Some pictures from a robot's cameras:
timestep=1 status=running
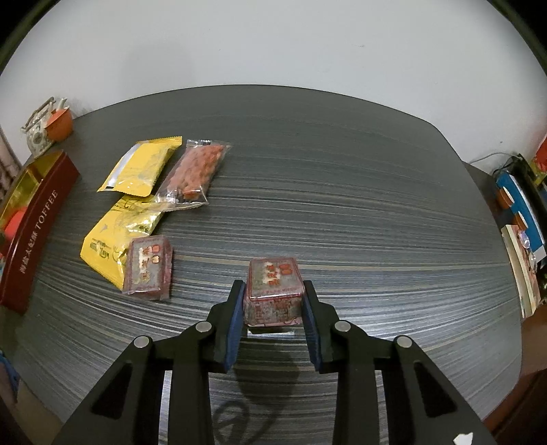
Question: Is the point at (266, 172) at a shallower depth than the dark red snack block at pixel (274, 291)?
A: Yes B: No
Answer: B

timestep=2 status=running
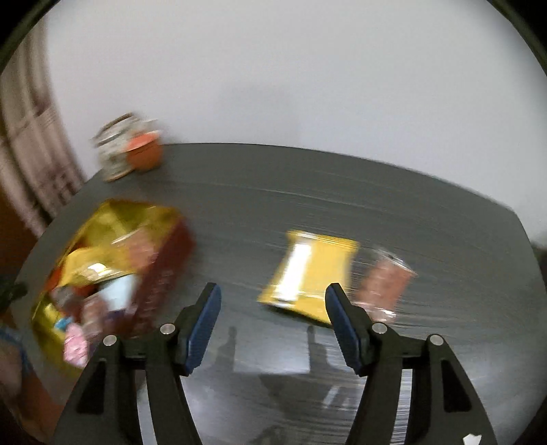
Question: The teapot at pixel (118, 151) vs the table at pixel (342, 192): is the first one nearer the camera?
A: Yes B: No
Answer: B

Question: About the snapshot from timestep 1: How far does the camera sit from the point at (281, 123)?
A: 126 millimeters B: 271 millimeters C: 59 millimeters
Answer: B

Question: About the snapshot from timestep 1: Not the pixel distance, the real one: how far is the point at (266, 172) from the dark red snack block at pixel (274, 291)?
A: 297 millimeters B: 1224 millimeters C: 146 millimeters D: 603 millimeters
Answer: C

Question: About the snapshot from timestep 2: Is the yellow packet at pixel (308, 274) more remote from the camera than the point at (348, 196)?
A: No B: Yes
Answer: A

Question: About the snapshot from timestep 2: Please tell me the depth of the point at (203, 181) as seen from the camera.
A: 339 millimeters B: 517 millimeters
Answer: A

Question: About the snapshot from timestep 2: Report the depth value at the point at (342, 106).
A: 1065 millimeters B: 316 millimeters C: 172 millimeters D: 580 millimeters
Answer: B

